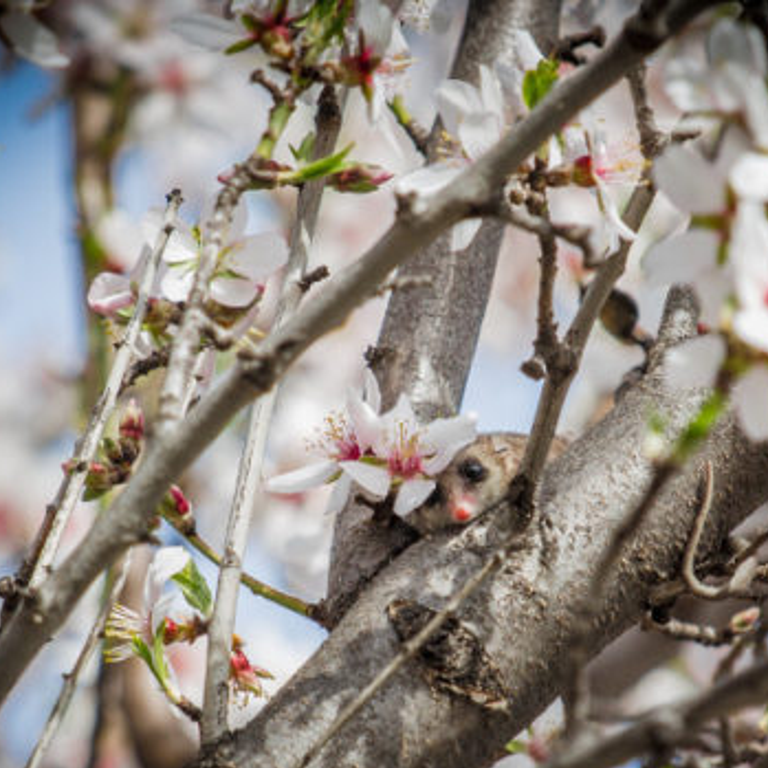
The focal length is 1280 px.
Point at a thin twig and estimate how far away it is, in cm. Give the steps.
Position in the image: (260, 450)
Edge pixels: (207, 747), (326, 86)
Apparent size = √((326 − 207)² + (747 − 86)²) = 672 px
True size ≈ 15.5 cm
Distance from the camera = focal length × true size ÷ apparent size = 1280 × 15.5 ÷ 672 = 29.5 cm
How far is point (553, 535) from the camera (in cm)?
30.0
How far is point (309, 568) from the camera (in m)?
0.405
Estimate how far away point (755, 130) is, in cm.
21.2
